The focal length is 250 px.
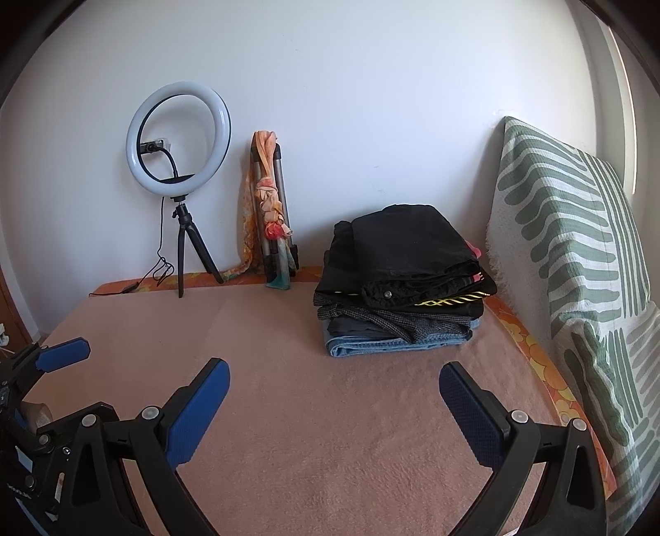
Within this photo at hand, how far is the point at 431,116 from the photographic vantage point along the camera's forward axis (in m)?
0.460

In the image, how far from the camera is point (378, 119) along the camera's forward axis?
46.7 centimetres

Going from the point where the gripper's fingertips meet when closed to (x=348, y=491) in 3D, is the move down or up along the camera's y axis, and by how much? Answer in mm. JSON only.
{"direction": "down", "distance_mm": 160}

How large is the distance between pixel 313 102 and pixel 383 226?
1.044 ft

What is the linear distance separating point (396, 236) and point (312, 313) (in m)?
0.194

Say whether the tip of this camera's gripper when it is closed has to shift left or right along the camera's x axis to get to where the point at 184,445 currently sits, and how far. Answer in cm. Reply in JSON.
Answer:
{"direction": "left", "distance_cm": 4.8}

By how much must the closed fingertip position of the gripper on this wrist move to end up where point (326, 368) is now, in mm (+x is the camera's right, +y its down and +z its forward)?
(-8, 75, 207)

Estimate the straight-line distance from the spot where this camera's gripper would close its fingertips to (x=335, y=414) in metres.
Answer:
0.180

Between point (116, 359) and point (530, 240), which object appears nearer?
point (116, 359)

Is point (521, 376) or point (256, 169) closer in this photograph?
point (521, 376)

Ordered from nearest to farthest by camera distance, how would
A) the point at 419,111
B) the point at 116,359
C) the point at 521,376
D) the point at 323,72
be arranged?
1. the point at 521,376
2. the point at 116,359
3. the point at 323,72
4. the point at 419,111

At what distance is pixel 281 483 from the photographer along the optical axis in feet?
0.637

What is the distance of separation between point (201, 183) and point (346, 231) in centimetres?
31.0

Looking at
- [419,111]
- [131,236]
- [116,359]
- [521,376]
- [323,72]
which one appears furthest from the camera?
[131,236]

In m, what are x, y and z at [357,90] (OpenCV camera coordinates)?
(0.054, -0.420, 0.431)

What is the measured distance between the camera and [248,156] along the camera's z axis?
1.614 feet

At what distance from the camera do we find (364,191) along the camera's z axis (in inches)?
21.59

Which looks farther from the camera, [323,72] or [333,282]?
[323,72]

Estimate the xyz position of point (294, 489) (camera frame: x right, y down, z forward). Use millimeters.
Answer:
(-37, 197, 189)

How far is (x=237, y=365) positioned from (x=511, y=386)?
0.392 m

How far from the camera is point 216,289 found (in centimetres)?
53.3

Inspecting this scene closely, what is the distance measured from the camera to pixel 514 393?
261mm

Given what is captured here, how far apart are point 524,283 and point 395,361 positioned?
349mm

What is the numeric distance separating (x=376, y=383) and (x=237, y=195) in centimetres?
48.6

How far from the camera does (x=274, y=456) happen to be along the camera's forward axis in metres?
0.222

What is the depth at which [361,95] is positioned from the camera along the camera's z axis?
0.437 meters

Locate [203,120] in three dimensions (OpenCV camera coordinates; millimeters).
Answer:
(-288, -374, 434)
